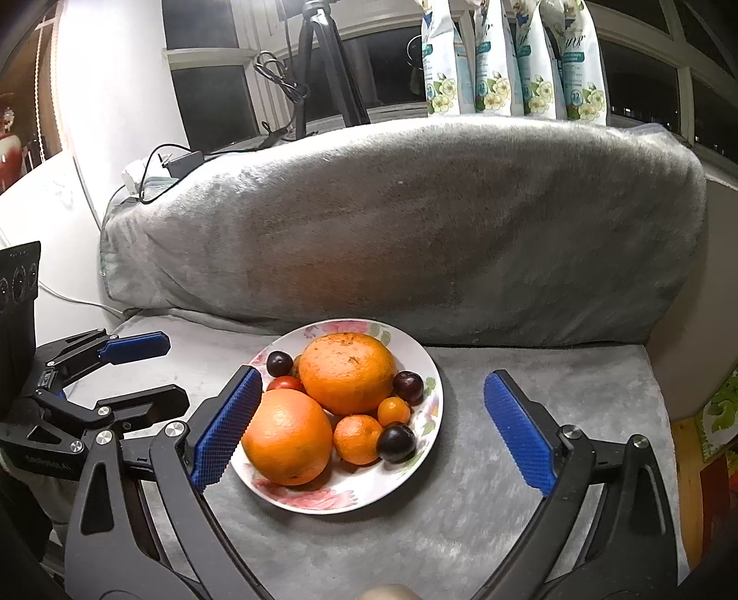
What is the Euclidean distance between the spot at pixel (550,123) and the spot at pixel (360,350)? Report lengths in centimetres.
21.2 cm
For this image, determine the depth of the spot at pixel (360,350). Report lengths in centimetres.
19.7 cm
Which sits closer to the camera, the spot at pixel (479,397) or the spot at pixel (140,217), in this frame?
the spot at pixel (479,397)
